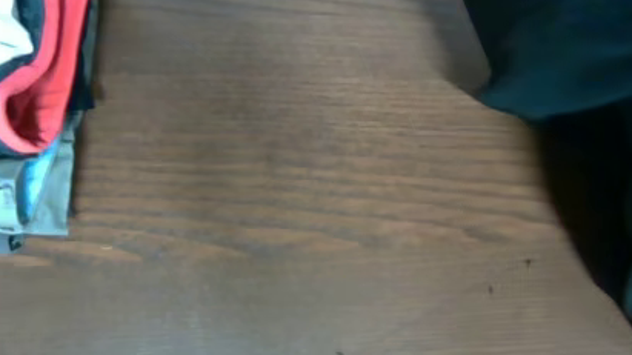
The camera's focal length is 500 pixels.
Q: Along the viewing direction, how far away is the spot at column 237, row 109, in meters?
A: Approx. 0.381 m
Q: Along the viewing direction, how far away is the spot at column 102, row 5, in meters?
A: Approx. 0.381 m
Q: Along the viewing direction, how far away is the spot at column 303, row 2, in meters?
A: Approx. 0.416 m
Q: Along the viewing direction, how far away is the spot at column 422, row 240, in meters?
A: Approx. 0.383 m
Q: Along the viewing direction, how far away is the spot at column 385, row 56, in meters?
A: Approx. 0.417 m
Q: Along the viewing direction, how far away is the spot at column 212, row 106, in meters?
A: Approx. 0.377 m
